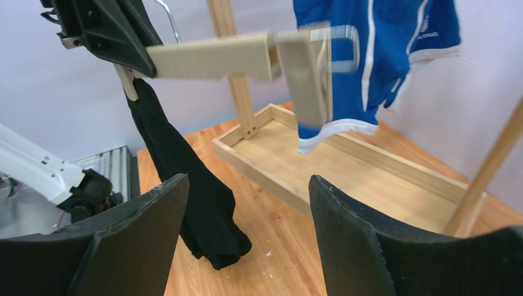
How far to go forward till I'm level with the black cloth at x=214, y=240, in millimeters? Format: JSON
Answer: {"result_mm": 69}
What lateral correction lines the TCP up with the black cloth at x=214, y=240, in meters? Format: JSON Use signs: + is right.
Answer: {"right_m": -0.061}
